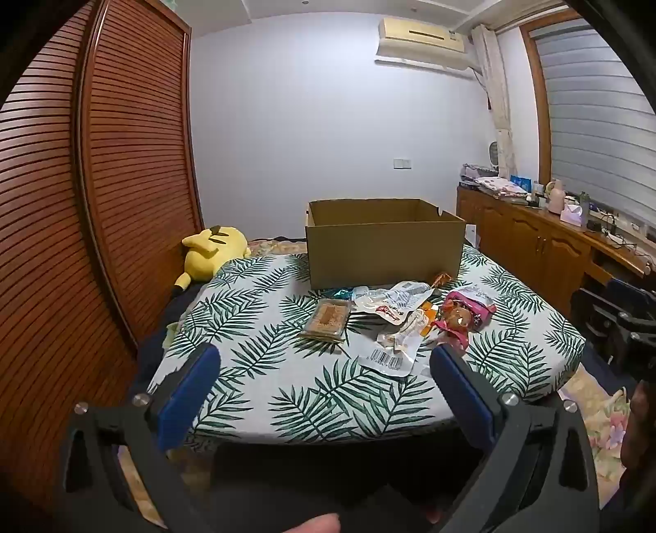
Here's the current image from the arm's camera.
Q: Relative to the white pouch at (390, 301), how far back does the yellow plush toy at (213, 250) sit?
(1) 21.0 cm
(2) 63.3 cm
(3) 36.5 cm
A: 2
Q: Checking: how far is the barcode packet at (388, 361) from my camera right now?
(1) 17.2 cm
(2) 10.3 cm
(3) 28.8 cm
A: 3
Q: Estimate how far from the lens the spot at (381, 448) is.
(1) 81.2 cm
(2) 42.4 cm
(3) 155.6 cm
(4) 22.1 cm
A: 4
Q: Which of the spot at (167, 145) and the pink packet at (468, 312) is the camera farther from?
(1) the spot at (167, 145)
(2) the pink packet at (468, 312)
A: 1
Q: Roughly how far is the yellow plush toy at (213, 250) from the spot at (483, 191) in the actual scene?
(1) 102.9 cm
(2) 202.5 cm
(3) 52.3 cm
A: 2
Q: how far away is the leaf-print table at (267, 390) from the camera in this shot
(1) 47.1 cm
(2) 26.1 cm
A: 2
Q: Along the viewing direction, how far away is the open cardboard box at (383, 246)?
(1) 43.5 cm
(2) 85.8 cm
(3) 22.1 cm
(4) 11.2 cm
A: 1
